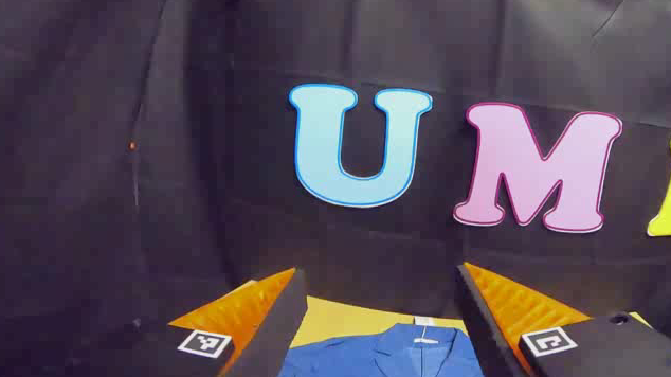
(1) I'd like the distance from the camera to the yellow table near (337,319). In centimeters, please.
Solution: 79.0 cm
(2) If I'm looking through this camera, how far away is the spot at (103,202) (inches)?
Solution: 31.4 in
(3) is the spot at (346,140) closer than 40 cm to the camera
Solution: Nope
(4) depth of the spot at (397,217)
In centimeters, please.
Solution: 75.0 cm
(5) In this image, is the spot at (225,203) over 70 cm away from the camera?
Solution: Yep
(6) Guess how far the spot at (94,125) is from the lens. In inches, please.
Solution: 29.2 in
